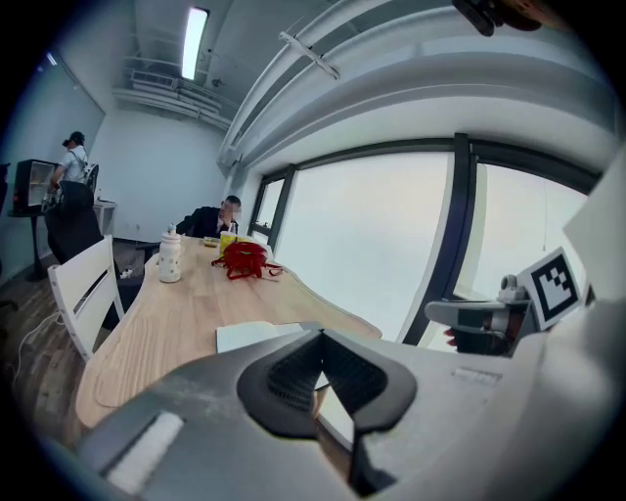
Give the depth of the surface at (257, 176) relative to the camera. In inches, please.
About 86.8in from the camera.

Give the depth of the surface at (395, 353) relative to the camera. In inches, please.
About 2.5in from the camera.

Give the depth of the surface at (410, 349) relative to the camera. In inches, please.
About 2.5in from the camera.

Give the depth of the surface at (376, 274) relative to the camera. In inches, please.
About 34.6in from the camera.

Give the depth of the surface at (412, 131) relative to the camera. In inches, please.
About 24.9in from the camera.

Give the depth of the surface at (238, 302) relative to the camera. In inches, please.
About 17.1in from the camera.

